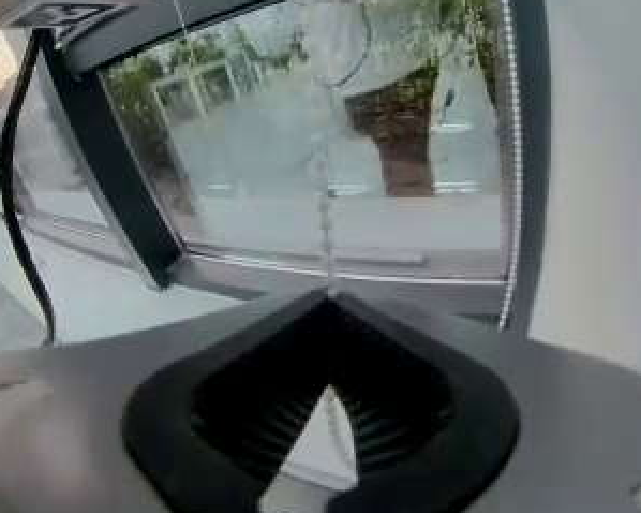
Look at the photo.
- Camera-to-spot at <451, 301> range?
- 22.1 inches
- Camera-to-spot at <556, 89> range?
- 9.4 inches
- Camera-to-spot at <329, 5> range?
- 13.2 inches
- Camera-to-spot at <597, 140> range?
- 9.8 inches
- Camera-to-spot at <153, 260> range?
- 33.9 inches
